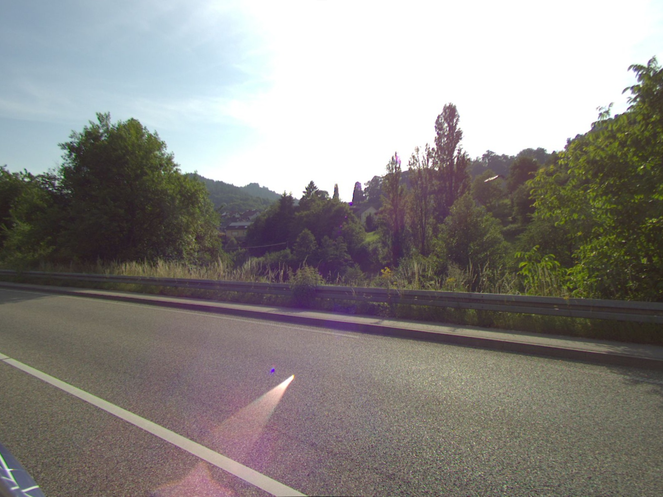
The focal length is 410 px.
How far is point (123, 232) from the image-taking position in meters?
23.7

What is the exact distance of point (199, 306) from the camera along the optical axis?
10.9m

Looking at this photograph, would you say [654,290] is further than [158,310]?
No

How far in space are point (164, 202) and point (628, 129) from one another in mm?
19881

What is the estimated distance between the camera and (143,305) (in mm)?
12129

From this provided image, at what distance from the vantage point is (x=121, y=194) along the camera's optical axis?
70.3 ft

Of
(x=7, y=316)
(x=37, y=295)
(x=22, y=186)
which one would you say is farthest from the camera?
(x=22, y=186)

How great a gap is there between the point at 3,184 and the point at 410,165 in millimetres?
58528

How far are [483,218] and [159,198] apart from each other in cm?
1977

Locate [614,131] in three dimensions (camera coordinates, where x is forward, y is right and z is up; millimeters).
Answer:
(7375, 5002, 2005)

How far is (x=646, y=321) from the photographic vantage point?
632cm

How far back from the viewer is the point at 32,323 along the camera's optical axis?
9452mm

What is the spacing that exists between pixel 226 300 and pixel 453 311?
7071 mm

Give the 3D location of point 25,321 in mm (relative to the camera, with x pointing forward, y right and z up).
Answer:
(9874, -7398, -1717)

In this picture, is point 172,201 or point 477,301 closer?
point 477,301

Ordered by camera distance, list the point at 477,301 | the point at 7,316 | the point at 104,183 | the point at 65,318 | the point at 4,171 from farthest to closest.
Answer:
1. the point at 4,171
2. the point at 104,183
3. the point at 7,316
4. the point at 65,318
5. the point at 477,301

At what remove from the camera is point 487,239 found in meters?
27.4

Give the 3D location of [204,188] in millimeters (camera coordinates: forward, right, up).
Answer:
(26417, -8186, 3734)

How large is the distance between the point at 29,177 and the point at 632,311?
4206 cm

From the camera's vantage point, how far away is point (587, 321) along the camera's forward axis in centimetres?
676

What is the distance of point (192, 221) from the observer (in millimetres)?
24645

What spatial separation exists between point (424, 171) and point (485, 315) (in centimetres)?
7077

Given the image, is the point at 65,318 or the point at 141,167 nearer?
the point at 65,318
